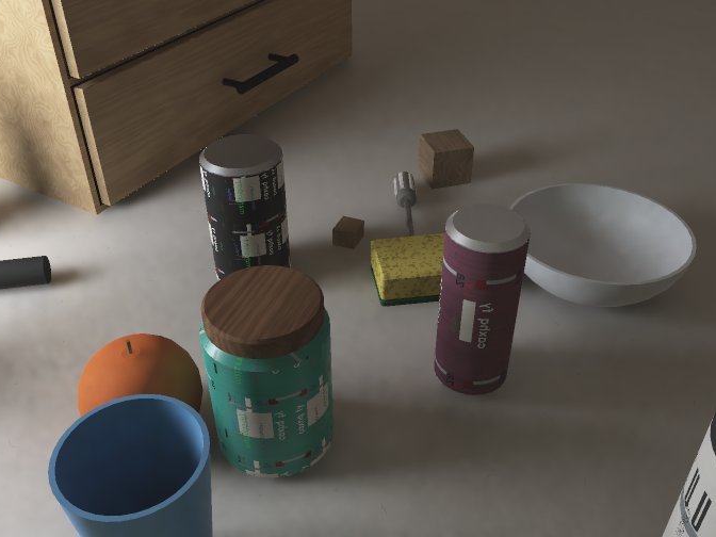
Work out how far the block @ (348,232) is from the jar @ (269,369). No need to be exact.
About 0.28 metres.
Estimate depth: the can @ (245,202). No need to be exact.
About 0.56 metres.
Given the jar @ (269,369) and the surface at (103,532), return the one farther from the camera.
The jar @ (269,369).
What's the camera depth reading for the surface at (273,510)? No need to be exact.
About 0.45 metres.
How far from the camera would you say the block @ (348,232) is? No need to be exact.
About 0.66 metres.
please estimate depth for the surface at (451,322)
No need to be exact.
About 0.49 metres.
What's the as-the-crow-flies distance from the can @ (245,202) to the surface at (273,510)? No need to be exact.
About 0.23 metres.
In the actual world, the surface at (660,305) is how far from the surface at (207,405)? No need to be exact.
About 0.37 metres.
